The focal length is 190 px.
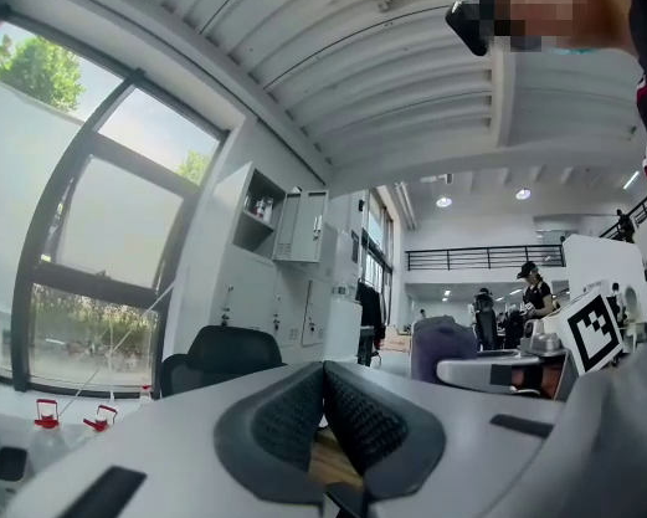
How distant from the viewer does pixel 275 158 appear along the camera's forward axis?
1701mm

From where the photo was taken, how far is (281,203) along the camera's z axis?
3.748 ft

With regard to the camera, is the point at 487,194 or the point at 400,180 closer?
the point at 400,180

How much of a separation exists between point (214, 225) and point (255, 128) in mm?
1163

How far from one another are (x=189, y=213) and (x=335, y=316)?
1417 mm

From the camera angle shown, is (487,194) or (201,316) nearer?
(201,316)

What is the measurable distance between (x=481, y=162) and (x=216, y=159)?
8.219 feet

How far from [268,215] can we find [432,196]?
22.145 ft

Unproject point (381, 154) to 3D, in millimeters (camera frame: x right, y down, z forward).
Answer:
(684, -1243, 2043)

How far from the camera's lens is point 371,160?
2.11 meters

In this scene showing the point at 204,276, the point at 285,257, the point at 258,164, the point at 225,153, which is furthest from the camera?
the point at 258,164

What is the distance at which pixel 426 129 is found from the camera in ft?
5.31

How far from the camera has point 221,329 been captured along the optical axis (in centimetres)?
66.1

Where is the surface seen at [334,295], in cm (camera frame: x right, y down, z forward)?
(9.4, 30.1, 155.2)

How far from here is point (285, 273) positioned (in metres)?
1.07

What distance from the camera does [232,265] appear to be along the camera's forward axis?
79.7 cm

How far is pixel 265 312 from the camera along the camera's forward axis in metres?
0.93

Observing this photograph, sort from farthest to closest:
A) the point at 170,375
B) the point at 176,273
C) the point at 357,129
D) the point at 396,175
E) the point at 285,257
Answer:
the point at 396,175
the point at 357,129
the point at 176,273
the point at 285,257
the point at 170,375

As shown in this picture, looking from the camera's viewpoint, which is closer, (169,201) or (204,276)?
(204,276)

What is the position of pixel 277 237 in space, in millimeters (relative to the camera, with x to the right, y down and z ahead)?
(-258, -120, 1044)

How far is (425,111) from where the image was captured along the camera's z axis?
141.8 cm

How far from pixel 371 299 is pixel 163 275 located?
119.88 inches

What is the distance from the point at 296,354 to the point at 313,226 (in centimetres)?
78.8
